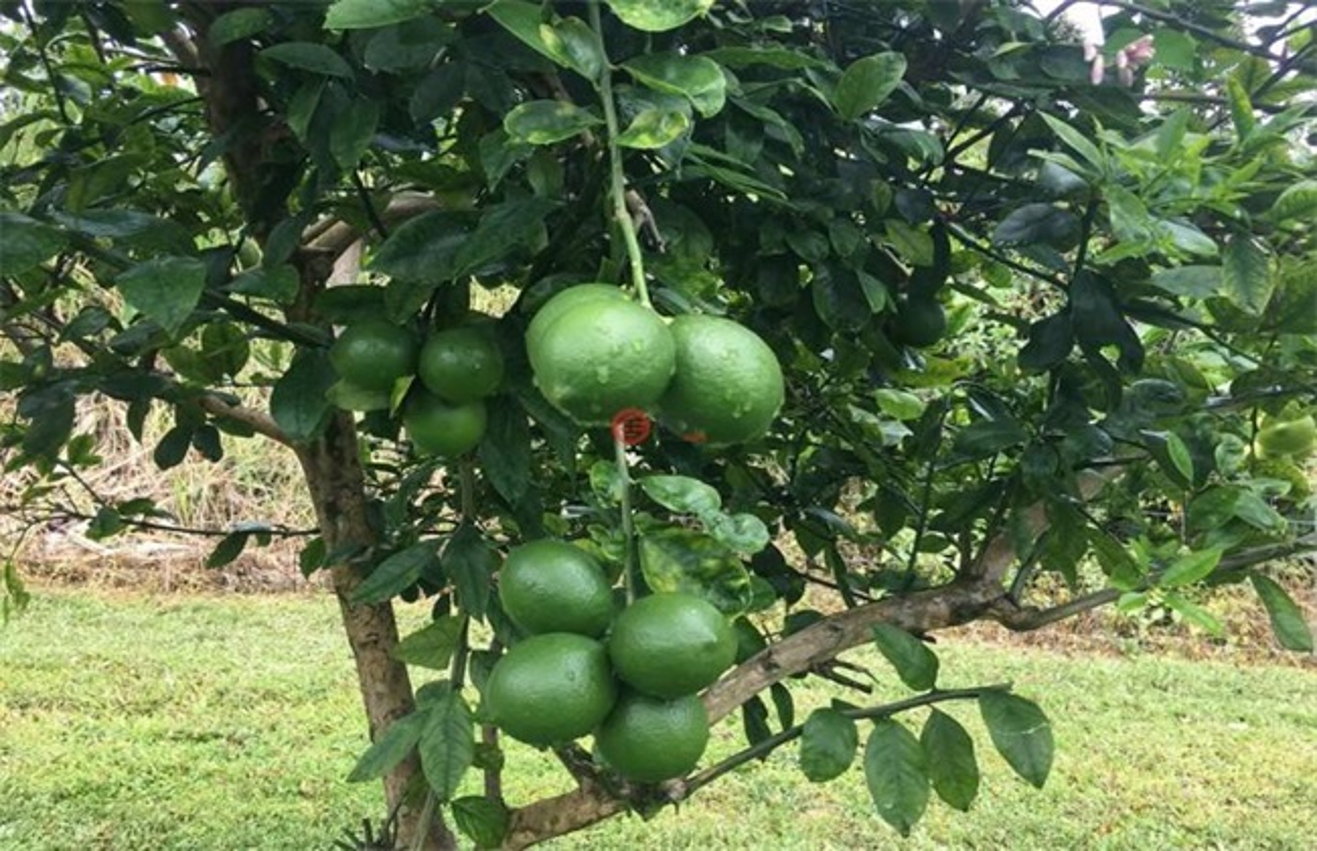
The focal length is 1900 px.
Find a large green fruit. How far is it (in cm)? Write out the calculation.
Position in the image: (550, 689)
Endpoints: (485, 708), (610, 671)
Apparent span = √((610 − 485)² + (708 − 671)²) = 130 px
Actual span ≈ 6.6 cm
Depth = focal length × actual span ÷ apparent span = 1900 × 6.6 ÷ 130 = 96.5 cm
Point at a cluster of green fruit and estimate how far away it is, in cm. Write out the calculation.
Position in the image: (653, 365)
Endpoints: (527, 333), (783, 398)
Apparent span = √((783 − 527)² + (398 − 333)²) = 264 px
Actual span ≈ 12.4 cm
Depth = focal length × actual span ÷ apparent span = 1900 × 12.4 ÷ 264 = 89.2 cm
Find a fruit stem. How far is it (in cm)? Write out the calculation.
Position in the image: (627, 521)
Endpoints: (616, 432), (633, 602)
Apparent span = √((633 − 616)² + (602 − 432)²) = 171 px
Actual span ≈ 8.5 cm
Depth = focal length × actual span ÷ apparent span = 1900 × 8.5 ÷ 171 = 94.4 cm
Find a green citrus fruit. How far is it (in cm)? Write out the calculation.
Position in the image: (602, 359)
Endpoints: (535, 373), (671, 345)
Apparent span = √((671 − 535)² + (373 − 345)²) = 139 px
Actual span ≈ 6.3 cm
Depth = focal length × actual span ÷ apparent span = 1900 × 6.3 ÷ 139 = 86.1 cm
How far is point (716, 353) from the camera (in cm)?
89.9
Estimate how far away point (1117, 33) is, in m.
1.209
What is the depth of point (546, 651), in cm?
95.7
